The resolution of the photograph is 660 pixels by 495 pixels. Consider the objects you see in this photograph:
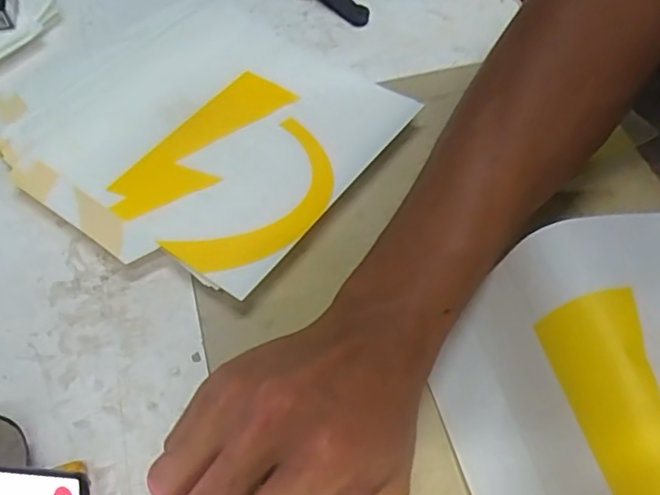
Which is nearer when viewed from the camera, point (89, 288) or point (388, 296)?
point (388, 296)

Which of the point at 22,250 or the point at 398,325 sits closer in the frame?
the point at 398,325

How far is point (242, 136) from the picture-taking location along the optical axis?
0.36 m

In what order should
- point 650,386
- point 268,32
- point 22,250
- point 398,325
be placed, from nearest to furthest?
point 650,386 < point 398,325 < point 22,250 < point 268,32

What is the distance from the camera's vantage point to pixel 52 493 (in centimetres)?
22.4

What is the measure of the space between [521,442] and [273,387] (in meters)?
0.11

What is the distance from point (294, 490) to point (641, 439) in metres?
0.12

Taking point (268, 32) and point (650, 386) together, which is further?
point (268, 32)

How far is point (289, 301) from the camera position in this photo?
12.22 inches

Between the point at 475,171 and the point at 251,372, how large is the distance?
14.0cm

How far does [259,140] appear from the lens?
14.07 inches

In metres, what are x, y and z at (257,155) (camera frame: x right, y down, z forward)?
(-0.044, -0.055, 0.351)

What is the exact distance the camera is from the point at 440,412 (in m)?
0.28

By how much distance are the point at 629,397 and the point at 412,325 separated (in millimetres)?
86

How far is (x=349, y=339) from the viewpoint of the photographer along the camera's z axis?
0.825 feet

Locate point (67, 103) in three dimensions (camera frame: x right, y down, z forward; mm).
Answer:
(-175, -96, 380)

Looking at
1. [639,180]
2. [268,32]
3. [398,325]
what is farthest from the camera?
[268,32]

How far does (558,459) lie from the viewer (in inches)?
9.45

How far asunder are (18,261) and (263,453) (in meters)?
0.21

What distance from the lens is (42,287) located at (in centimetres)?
31.5

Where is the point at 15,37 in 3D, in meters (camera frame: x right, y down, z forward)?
(-0.224, -0.149, 0.405)

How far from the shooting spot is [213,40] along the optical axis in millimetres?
419

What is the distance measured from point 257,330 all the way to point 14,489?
0.13m
